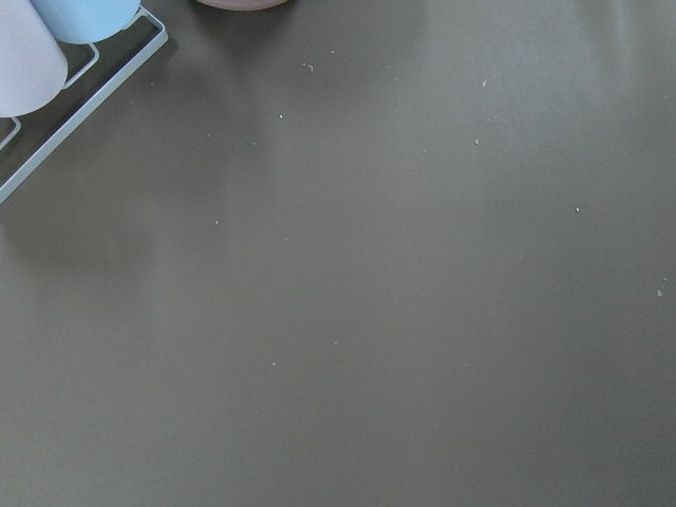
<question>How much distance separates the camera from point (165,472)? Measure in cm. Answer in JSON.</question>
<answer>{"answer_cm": 38.4}</answer>
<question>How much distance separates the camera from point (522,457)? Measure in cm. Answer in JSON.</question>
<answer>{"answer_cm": 41.9}</answer>
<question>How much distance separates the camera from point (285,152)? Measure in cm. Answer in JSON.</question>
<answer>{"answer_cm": 43.3}</answer>
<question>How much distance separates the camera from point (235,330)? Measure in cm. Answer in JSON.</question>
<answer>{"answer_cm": 40.6}</answer>
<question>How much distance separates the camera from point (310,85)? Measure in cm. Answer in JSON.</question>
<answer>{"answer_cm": 44.5}</answer>
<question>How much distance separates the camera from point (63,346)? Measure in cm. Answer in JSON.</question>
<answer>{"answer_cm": 38.8}</answer>
